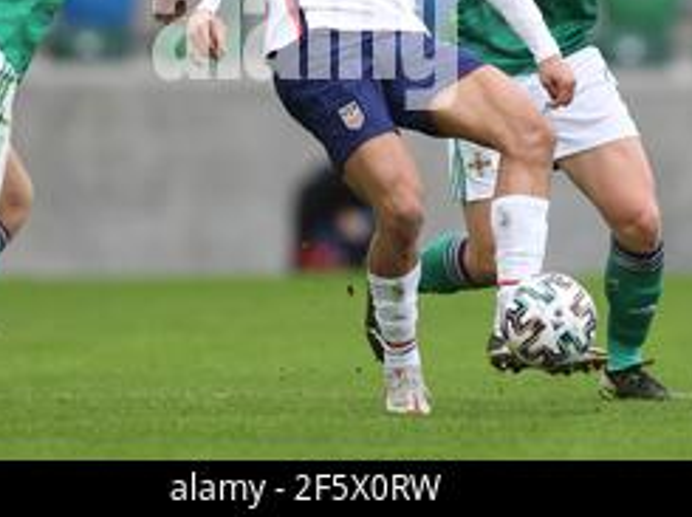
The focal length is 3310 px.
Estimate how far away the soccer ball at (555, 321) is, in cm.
846.9
